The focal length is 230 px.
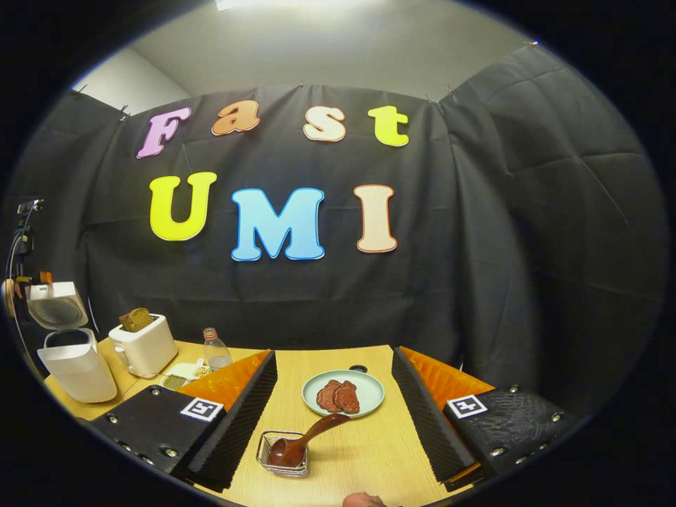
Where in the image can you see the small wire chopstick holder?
[286,472]

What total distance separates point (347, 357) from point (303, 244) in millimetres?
493

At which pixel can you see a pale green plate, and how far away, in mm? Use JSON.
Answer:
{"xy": [314, 388], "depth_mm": 485}

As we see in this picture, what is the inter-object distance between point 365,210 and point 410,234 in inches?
8.74

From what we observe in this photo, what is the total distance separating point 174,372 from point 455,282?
3.639ft

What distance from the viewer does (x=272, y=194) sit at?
2.788 feet

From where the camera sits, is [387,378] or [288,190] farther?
[288,190]

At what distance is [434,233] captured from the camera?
0.91 meters

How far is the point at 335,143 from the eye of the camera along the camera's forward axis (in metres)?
0.89

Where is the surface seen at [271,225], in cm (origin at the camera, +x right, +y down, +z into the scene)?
(-25.6, -12.2, 84.6)

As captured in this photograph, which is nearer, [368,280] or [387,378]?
[387,378]

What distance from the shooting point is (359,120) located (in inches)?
35.99

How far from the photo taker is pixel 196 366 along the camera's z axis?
0.53 metres

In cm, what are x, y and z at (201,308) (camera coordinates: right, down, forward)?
(-57.3, 25.9, 80.1)

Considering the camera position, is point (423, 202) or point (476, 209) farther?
point (423, 202)

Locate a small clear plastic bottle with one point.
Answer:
(217,349)

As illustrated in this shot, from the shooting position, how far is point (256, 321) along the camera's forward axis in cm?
83.7

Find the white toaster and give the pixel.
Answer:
(144, 349)

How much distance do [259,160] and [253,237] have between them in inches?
14.67

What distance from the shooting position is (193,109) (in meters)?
0.76

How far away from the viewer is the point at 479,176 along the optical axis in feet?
2.55
